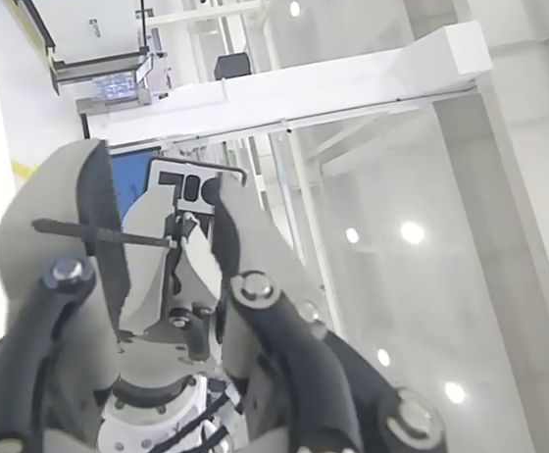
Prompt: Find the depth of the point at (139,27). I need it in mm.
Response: 3158 millimetres

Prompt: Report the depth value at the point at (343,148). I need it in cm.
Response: 525.1 centimetres

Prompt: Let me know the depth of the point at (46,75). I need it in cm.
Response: 310.6 centimetres

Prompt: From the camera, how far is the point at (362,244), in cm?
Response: 530.6 centimetres

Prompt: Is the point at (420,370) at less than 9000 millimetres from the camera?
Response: Yes

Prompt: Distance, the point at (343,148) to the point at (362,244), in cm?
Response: 108.7 centimetres

